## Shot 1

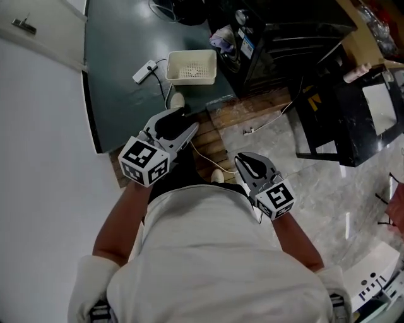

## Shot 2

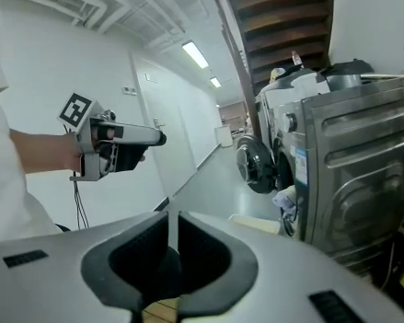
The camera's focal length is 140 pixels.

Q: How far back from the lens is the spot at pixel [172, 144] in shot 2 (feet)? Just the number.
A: 6.9
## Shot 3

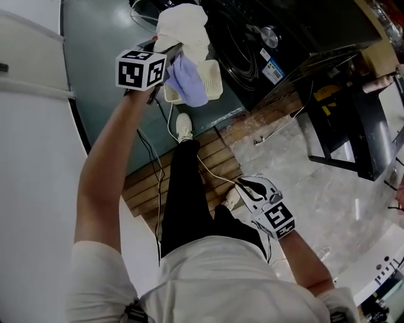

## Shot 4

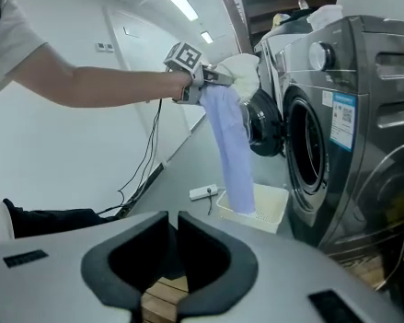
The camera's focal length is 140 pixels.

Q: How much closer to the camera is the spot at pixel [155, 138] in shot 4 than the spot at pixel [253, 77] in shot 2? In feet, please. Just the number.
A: 0.9
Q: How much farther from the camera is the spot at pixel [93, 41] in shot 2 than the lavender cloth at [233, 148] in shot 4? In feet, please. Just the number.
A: 1.4
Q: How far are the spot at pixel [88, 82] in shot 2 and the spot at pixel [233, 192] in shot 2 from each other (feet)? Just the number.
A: 6.5
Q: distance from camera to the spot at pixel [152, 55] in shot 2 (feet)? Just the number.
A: 6.1
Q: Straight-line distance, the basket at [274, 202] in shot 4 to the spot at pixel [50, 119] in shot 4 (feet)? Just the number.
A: 5.0
